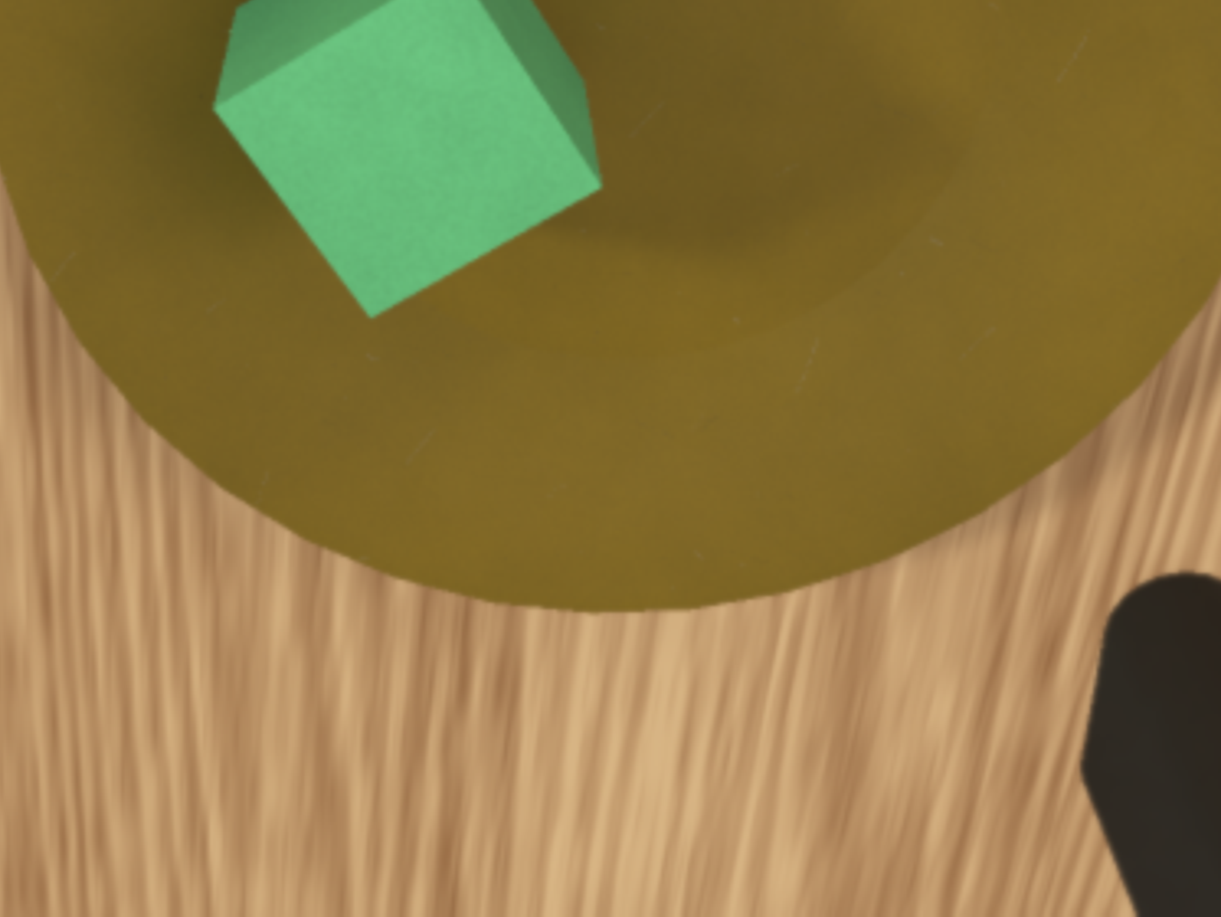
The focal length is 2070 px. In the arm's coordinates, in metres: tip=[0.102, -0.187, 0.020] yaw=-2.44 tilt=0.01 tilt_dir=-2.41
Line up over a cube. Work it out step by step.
Cube: at (407, 99)
Going straight down, the gripper lands at: (453, 182)
Offset right in the image ≈ -0.005 m
Offset up in the image ≈ 0.011 m
Image right, in the arm's axes = (cos(yaw), sin(yaw)) = (cos(-2.44), sin(-2.44)) = (-0.764, -0.645)
Image up, in the arm's axes = (-sin(yaw), cos(yaw)) = (0.645, -0.764)
Move = offset right × image right + offset up × image up = -0.005 × (-0.764, -0.645) + 0.011 × (0.645, -0.764) = (0.011, -0.005) m
Target = tip + move = (0.102, -0.187) + (0.011, -0.005) = (0.113, -0.192) m
Distance to move = √(0.011² + (-0.005)²) = 0.012 m
Lined up before moving (within 0.02 m)? 0.012 < 0.02, so yes
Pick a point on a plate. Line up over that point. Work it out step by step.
Plate: at (797, 96)
Going straight down, the gripper lands at: (453, 182)
Offset right in the image ≈ 0.046 m
Offset up in the image ≈ -0.005 m (measured in the arm's xy plane; from this camera angle, the point appears above the landing spot)
Image right, in the arm's axes = (cos(yaw), sin(yaw)) = (cos(-2.44), sin(-2.44)) = (-0.764, -0.645)
Image up, in the arm's axes = (-sin(yaw), cos(yaw)) = (0.645, -0.764)
Move = offset right × image right + offset up × image up = 0.046 × (-0.764, -0.645) + (-0.005) × (0.645, -0.764) = (-0.038, -0.026) m
Target = tip + move = (0.102, -0.187) + (-0.038, -0.026) = (0.064, -0.213) m
Distance to move = √((-0.038)² + (-0.026)²) = 0.046 m
Lined up before moving (within 0.02 m)? 0.046 ≥ 0.02, so no
